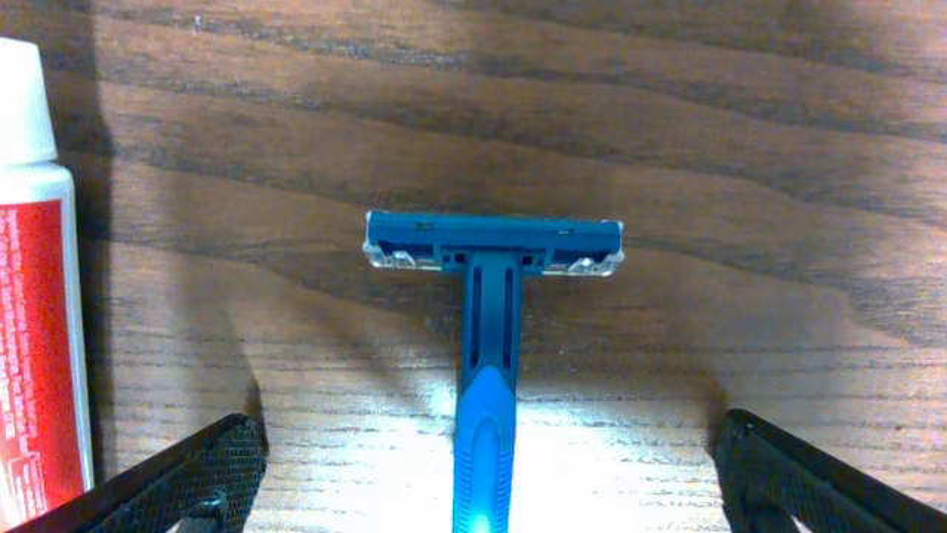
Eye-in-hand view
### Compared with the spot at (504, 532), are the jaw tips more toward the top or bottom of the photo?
top

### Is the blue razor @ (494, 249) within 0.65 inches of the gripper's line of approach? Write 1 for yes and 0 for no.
0

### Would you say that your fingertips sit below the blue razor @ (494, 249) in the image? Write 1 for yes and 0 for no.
1

